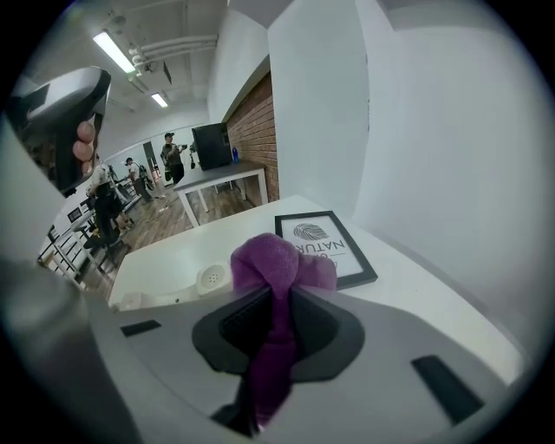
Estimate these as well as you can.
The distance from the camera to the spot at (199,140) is 118.2 centimetres.
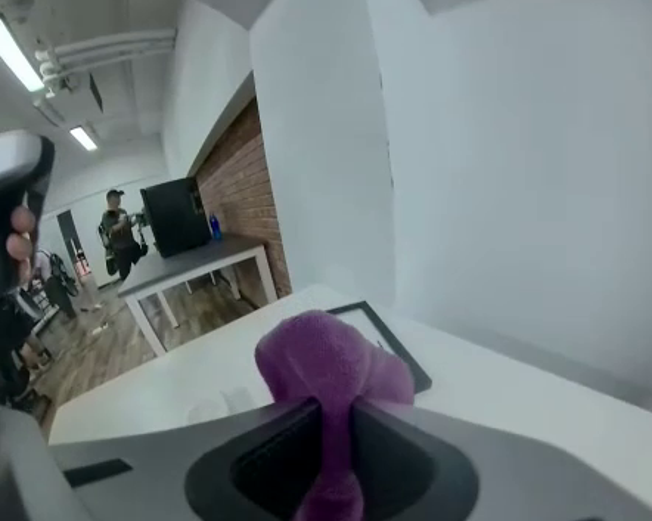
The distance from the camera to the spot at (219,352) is 33.0 centimetres.
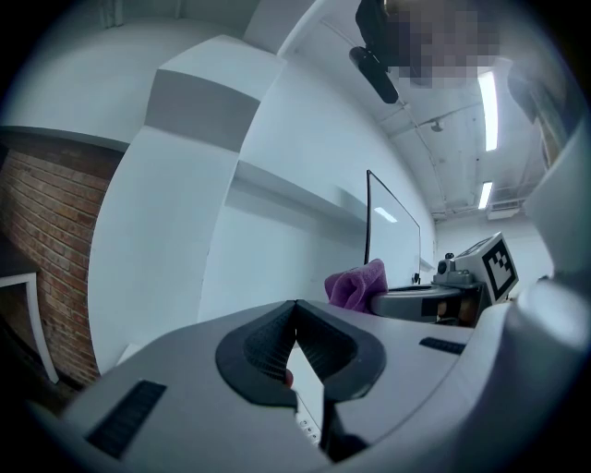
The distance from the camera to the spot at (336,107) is 93.8 centimetres.
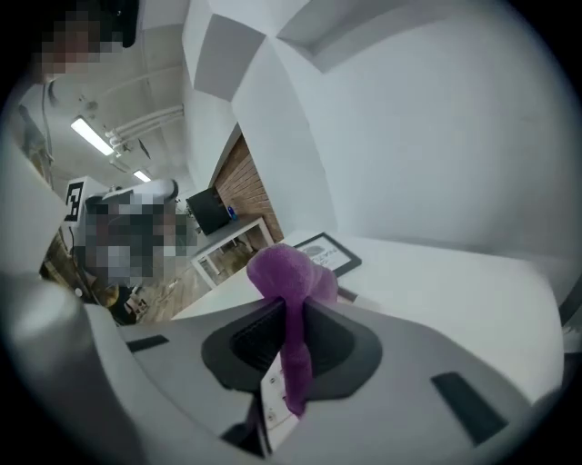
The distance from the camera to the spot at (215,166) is 136.2 centimetres.
